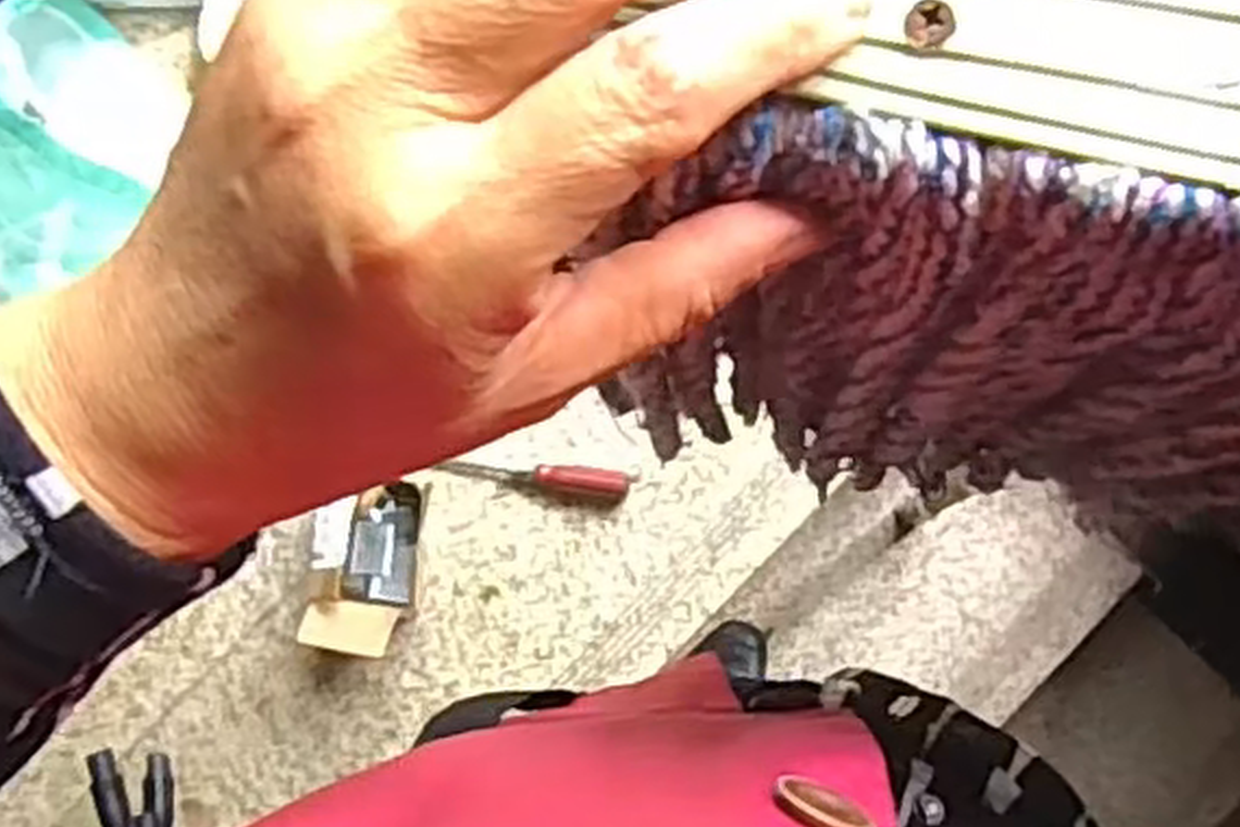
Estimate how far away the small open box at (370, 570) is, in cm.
108.9
